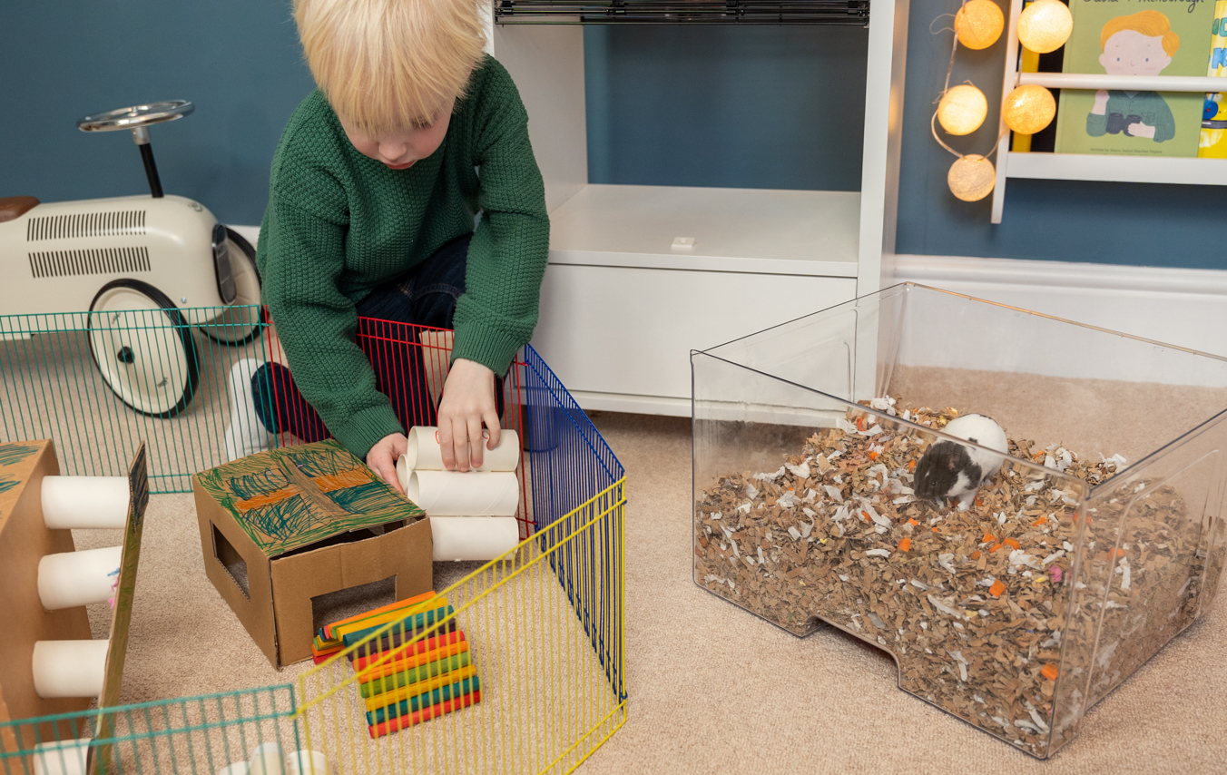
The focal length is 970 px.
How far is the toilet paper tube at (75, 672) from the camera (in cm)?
79.3
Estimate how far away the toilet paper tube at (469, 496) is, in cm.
103.6
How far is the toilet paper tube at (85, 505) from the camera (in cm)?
89.2
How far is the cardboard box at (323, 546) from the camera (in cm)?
96.6
